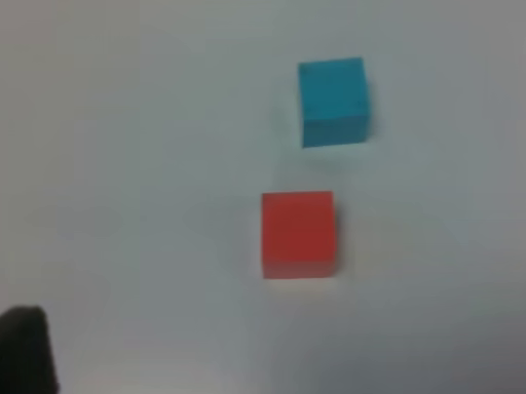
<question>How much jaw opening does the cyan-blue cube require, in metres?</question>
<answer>Just about 0.041 m.</answer>
